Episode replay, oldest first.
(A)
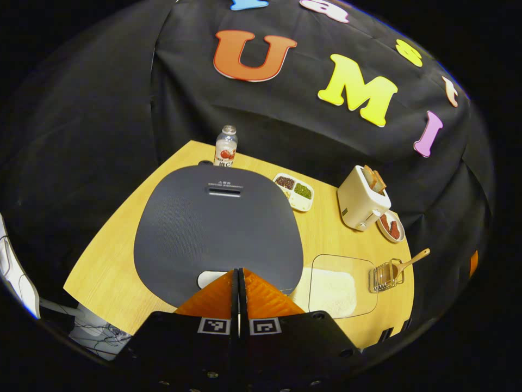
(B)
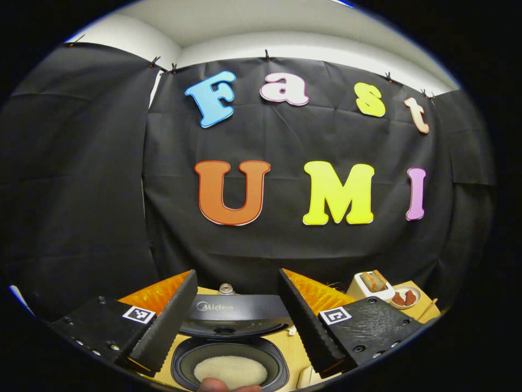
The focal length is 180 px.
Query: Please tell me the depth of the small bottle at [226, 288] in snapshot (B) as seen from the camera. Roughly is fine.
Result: About 43 cm
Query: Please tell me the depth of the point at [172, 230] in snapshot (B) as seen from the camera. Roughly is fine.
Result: About 69 cm
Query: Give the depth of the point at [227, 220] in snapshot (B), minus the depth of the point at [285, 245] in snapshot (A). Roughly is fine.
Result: 51 cm
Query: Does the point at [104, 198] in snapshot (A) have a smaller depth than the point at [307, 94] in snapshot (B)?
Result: Yes
